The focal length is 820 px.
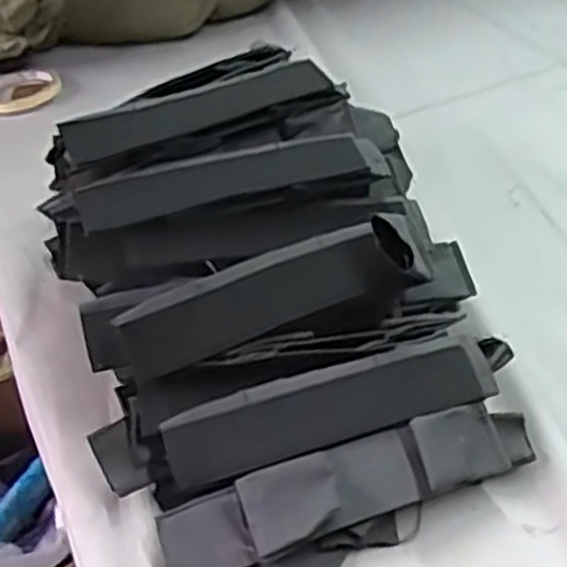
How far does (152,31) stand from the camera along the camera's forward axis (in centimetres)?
103.1

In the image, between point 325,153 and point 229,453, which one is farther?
point 325,153

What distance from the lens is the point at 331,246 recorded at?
1.693 ft

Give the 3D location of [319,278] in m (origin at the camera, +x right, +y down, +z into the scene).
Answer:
(0.022, -0.003, 0.506)

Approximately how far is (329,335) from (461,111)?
41.4cm

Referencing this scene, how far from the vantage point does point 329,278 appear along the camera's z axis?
0.505 meters

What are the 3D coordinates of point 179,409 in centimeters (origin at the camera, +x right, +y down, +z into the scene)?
(-6.1, 7.4, 48.5)

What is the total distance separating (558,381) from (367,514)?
0.170 m

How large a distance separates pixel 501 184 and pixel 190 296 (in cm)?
33.2

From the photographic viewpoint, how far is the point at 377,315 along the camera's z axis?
1.665 ft

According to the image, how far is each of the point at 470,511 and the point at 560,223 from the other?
0.969 ft

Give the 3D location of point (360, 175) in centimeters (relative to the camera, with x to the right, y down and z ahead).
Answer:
(5.2, -7.1, 55.1)

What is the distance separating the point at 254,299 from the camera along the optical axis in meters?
0.500

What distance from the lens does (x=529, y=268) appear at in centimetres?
61.0

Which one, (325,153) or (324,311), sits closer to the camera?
(324,311)

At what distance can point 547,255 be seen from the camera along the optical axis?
625 millimetres

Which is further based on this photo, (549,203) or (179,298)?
(549,203)

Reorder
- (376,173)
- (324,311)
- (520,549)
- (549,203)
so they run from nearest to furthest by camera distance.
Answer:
(520,549) → (324,311) → (376,173) → (549,203)

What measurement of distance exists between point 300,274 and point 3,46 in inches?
24.79

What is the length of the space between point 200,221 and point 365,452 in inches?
7.04

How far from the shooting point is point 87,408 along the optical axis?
0.555 metres

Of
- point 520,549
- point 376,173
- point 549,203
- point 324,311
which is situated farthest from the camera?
point 549,203

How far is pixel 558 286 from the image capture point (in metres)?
0.592
